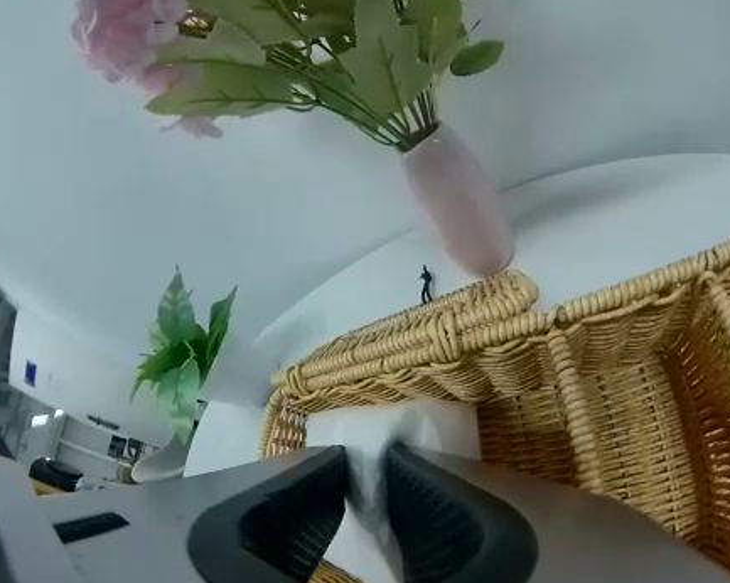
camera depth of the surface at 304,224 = 13.3 in
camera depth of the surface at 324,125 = 9.3 in
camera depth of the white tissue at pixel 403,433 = 3.9 in
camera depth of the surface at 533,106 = 7.4 in
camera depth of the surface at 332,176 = 11.0 in
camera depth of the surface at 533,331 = 3.6 in
